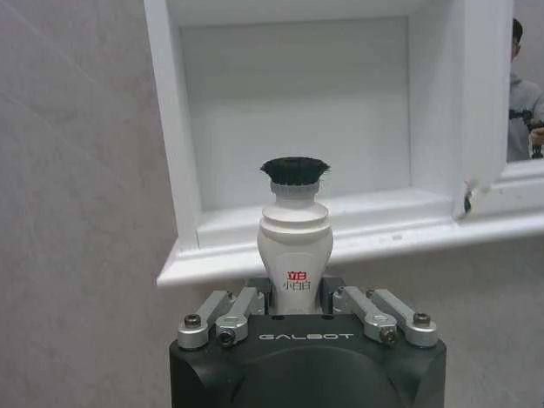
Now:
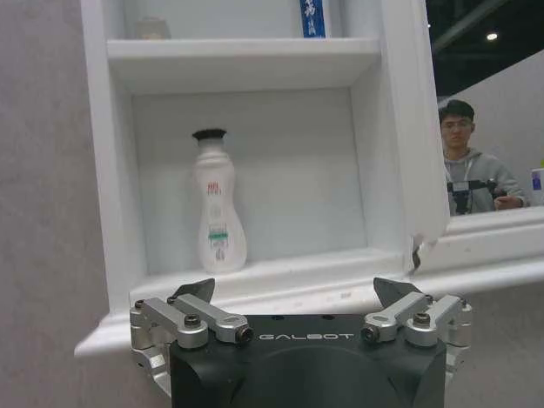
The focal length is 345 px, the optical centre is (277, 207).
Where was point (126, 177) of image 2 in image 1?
[184, 118]
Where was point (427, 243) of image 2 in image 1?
[480, 189]
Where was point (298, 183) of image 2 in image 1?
[346, 121]
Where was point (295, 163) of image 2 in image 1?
[345, 100]
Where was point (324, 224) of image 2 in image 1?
[370, 163]
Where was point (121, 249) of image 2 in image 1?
[187, 190]
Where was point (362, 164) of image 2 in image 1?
[414, 103]
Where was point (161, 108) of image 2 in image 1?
[209, 40]
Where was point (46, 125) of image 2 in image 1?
[95, 60]
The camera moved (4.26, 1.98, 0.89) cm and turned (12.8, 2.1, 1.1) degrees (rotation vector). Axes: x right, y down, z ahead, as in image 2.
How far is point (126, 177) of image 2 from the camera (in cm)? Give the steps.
In image 1: (184, 118)
Lens distortion: small
Without the rotation = (184, 118) rotated by (-12.8, -2.1, -1.1) degrees = (172, 198)
Shift in x = 172 - 126 = 46 px
Pixels from centre = 172 - 277 = -105 px
Depth = (focal length * move right - pixels from centre * move ahead) / shift = (345 * 4.26 - (-105) * 0.89) / 46 = (1469.7 - (-93.45)) / 46 = 1563.15 / 46 = 34.0 cm
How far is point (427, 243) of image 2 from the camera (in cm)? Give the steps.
In image 1: (480, 189)
Lens distortion: small
Without the rotation = (480, 189) rotated by (-12.8, -2.1, -1.1) degrees = (466, 262)
Shift in x = 466 - 427 = 39 px
Pixels from centre = 466 - 277 = 189 px
Depth = (focal length * move right - pixels from centre * move ahead) / shift = (345 * 4.26 - 189 * 0.89) / 39 = (1469.7 - 168.21) / 39 = 1301.49 / 39 = 33.4 cm
